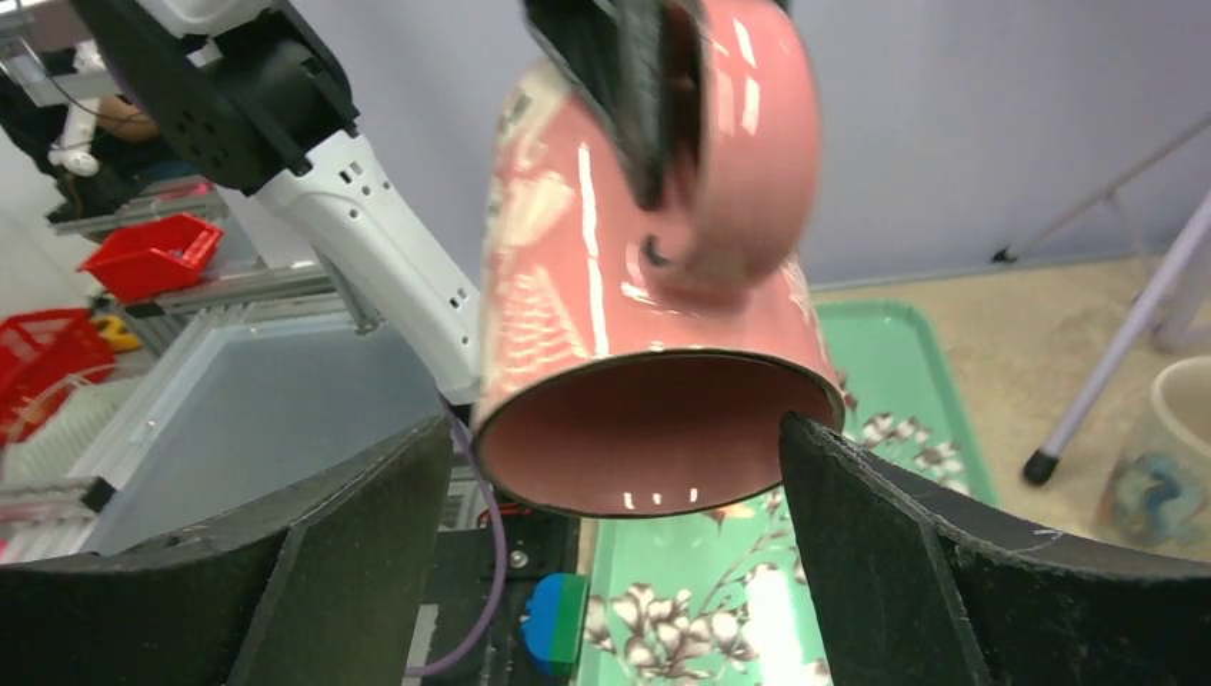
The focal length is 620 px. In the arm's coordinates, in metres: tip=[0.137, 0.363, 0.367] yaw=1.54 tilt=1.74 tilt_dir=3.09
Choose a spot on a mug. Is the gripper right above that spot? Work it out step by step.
Mug: at (653, 350)
Spot straight below the gripper: (608, 461)
Error right in the picture ≈ 0.014 m
Error up in the picture ≈ -0.015 m (as if seen from straight overhead; perspective puts the point's pixel above the landing spot)
Picture right, in the arm's axes = (cos(yaw), sin(yaw)) = (cos(1.54), sin(1.54)) = (0.031, 1.000)
Picture up, in the arm's axes = (-sin(yaw), cos(yaw)) = (-1.000, 0.031)
Move = error right × picture right + error up × picture up = 0.014 × (0.031, 1.000) + (-0.015) × (-1.000, 0.031) = (0.015, 0.014) m
New position = tip + move = (0.137, 0.363) + (0.015, 0.014) = (0.152, 0.377) m
Distance to move = √(0.015² + 0.014²) = 0.021 m
Lined up (within 0.02 m)? 0.021 ≥ 0.02, so no
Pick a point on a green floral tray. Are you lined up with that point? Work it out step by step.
Green floral tray: at (700, 618)
Spot straight below the gripper: (608, 461)
Error right in the picture ≈ 0.016 m
Error up in the picture ≈ 0.143 m (as if seen from straight overhead; perspective puts the point's pixel below the landing spot)
Picture right, in the arm's axes = (cos(yaw), sin(yaw)) = (cos(1.54), sin(1.54)) = (0.031, 1.000)
Picture up, in the arm's axes = (-sin(yaw), cos(yaw)) = (-1.000, 0.031)
Move = error right × picture right + error up × picture up = 0.016 × (0.031, 1.000) + 0.143 × (-1.000, 0.031) = (-0.143, 0.020) m
New position = tip + move = (0.137, 0.363) + (-0.143, 0.020) = (-0.006, 0.383) m
Distance to move = √((-0.143)² + 0.020²) = 0.144 m
Lined up (within 0.02 m)? 0.144 ≥ 0.02, so no
